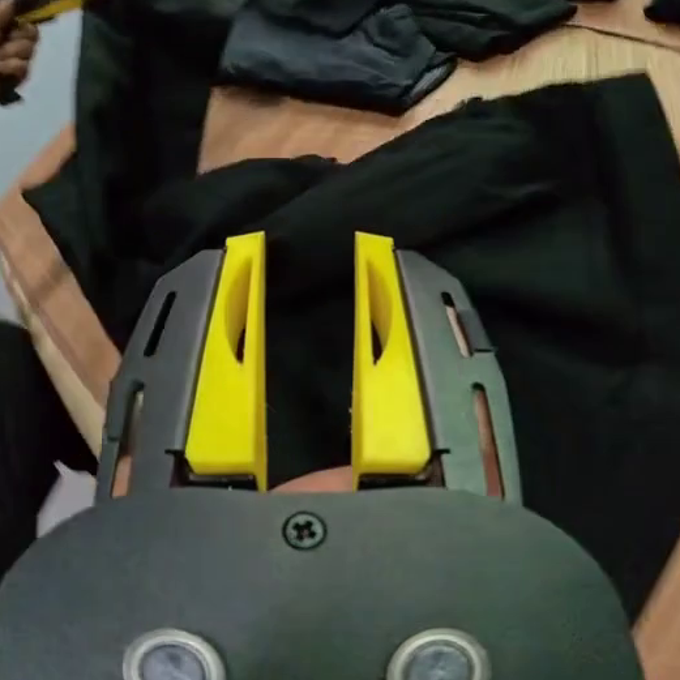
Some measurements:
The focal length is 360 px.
Query: Depth estimate for the spot at (340, 118), please. I need it in m.
Result: Around 0.379 metres.
Query: Depth estimate for the spot at (77, 410), please. I need it in m.
Result: Around 0.316 metres.
Query: Depth estimate for the spot at (312, 75), please. I need it in m.
Result: Around 0.385 metres.
Query: Depth estimate for the spot at (478, 52), please. I need it in m.
Result: Around 0.350 metres.
